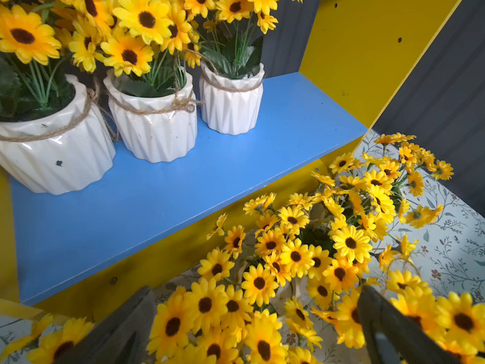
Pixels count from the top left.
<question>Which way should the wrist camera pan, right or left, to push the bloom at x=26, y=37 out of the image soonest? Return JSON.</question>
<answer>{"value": "right"}</answer>
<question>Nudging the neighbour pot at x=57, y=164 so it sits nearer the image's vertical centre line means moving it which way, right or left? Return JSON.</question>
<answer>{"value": "right"}</answer>
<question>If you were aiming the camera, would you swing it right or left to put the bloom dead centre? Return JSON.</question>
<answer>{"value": "left"}</answer>
